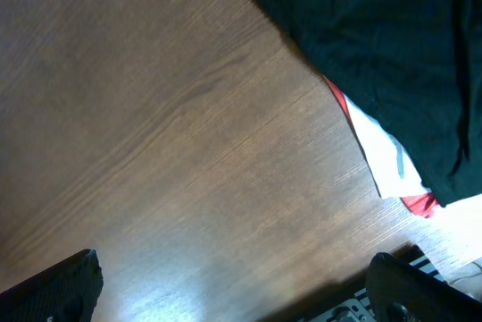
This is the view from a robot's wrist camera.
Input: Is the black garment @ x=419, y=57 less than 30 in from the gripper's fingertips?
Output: Yes.
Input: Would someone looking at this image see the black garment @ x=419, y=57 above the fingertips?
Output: Yes.
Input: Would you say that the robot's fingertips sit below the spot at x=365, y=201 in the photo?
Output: Yes.
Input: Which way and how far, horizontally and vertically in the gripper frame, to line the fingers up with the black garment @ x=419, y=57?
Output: Right: 7.3 in, up: 1.8 in.
